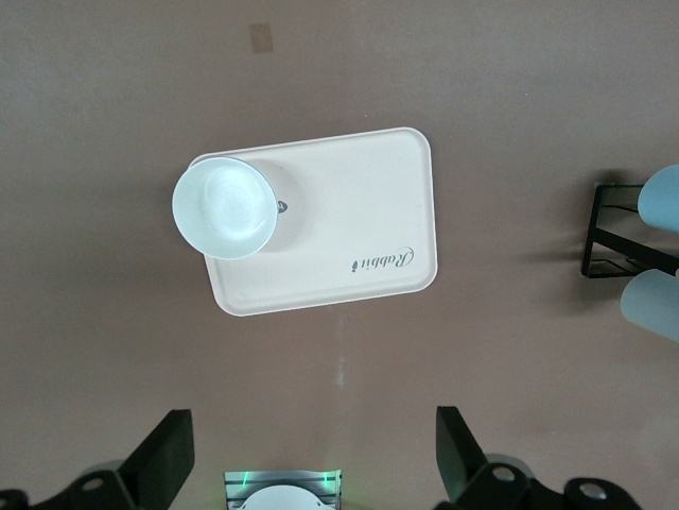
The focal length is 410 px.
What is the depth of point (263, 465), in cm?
66.3
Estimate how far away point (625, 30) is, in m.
0.489
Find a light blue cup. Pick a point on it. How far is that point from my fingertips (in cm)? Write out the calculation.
Where the fingertips would meet: at (317, 415), depth ≈ 16.4 cm
Light blue cup: at (225, 206), depth ≈ 51.1 cm
Forward = object depth - fingertip depth = 51.1 - 16.4 = 34.7 cm
Right of the fingertips ≈ -13.6 cm
Down from the fingertips ≈ -12.8 cm
Distance = √(forward² + right² + down²) = √(34.7² + (-13.6)² + (-12.8)²) = 39.4 cm
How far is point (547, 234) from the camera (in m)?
0.568
